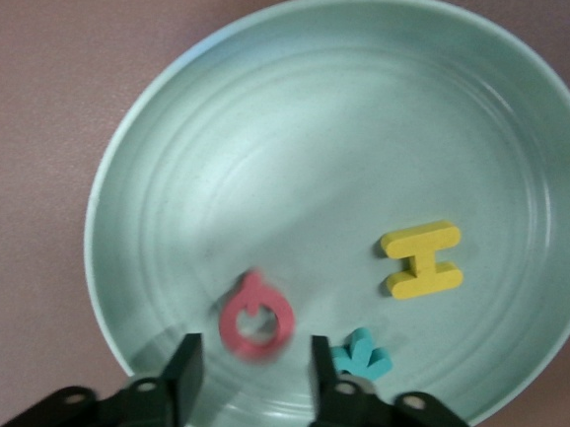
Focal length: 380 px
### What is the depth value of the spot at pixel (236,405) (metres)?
Looking through the camera, the spot at pixel (236,405) is about 0.184 metres away.

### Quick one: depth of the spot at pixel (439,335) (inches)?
From the viewpoint of this photo, the spot at pixel (439,335) is 7.3 inches away.

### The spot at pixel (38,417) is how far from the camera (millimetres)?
The spot at pixel (38,417) sits 97 millimetres from the camera.

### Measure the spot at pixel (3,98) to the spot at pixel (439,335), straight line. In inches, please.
The vector from the spot at pixel (3,98) to the spot at pixel (439,335) has a length of 8.5 inches.

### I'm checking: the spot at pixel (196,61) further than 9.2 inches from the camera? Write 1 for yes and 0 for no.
0

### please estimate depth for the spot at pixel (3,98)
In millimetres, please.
The spot at pixel (3,98) lies at roughly 146 millimetres from the camera.

